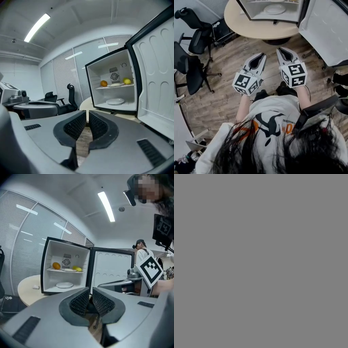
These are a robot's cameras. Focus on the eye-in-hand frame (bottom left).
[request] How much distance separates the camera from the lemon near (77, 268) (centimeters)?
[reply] 53.0 cm
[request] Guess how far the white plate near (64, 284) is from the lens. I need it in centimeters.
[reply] 47.9 cm
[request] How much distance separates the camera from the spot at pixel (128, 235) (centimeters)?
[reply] 211.5 cm
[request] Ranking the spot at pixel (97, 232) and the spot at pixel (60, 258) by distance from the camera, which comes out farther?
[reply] the spot at pixel (97, 232)
